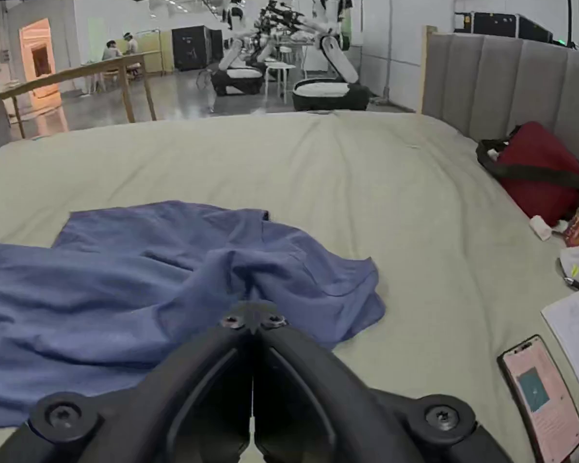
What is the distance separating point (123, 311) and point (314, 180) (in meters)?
0.40

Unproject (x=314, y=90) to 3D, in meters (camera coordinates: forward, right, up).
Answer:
(2.164, 0.243, 1.201)

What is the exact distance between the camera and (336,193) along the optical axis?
19.28 inches

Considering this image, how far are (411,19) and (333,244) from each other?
9.793ft

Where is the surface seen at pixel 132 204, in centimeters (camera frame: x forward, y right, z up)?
(44.0, -28.3, 4.1)

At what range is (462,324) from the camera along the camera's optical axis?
0.27m

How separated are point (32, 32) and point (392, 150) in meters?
8.54

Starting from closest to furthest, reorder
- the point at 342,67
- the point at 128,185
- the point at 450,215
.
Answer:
1. the point at 450,215
2. the point at 128,185
3. the point at 342,67

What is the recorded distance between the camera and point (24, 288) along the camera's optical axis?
24.3 centimetres

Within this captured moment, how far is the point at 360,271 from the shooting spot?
0.33m

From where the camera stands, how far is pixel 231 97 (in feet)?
11.13

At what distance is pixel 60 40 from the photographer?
3.78 metres

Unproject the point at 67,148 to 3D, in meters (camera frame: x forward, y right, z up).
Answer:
(0.700, -0.756, 0.260)

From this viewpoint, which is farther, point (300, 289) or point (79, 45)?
point (79, 45)

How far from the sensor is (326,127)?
32.02 inches

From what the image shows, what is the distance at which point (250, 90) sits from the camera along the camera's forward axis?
3.32m

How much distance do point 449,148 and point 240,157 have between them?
0.58 m

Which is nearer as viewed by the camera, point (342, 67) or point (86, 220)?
point (86, 220)

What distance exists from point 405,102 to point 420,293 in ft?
9.78

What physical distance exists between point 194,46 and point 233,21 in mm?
4467

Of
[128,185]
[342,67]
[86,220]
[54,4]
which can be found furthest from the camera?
[54,4]

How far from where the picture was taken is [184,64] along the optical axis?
6232 millimetres
